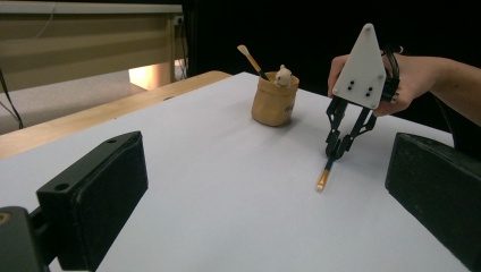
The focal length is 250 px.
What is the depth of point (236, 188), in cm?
30.1
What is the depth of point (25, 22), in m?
1.151
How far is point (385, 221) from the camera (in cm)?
28.1
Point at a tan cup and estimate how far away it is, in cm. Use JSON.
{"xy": [275, 99], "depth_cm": 41.8}
